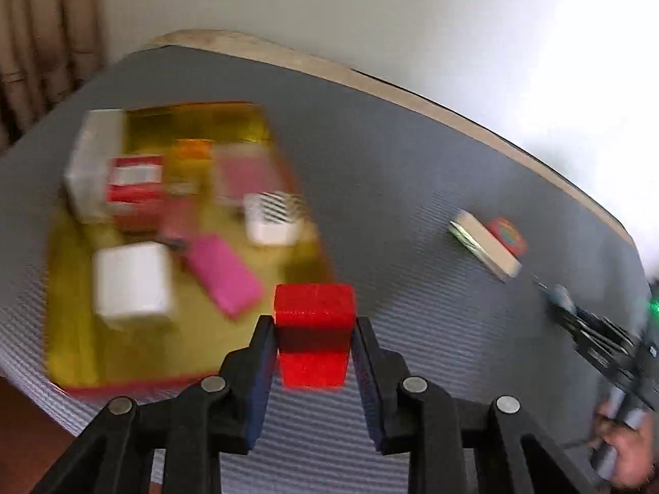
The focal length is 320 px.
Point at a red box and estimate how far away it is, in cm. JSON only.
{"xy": [135, 177], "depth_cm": 19.7}
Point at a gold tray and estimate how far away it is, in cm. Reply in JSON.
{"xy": [95, 359], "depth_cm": 16.4}
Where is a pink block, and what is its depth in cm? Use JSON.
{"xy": [214, 265], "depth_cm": 20.4}
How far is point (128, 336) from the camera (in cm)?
18.0
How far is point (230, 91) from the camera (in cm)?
36.7
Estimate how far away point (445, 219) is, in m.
0.31
